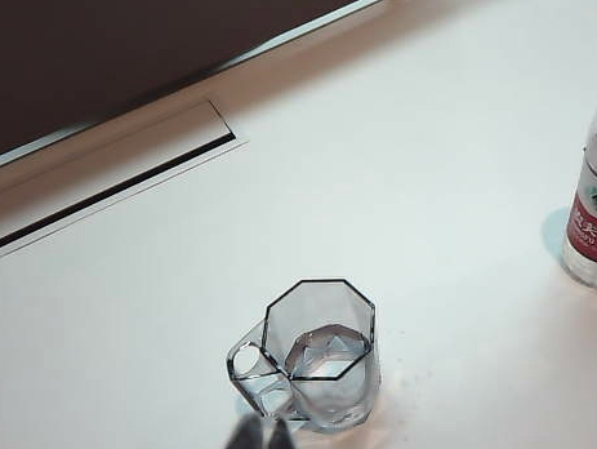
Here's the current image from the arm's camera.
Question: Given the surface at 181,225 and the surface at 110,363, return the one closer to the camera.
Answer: the surface at 110,363

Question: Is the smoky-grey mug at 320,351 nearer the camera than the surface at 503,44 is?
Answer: yep

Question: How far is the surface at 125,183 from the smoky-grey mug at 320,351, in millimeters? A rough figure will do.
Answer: 340 millimetres

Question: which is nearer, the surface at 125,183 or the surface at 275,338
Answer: the surface at 275,338

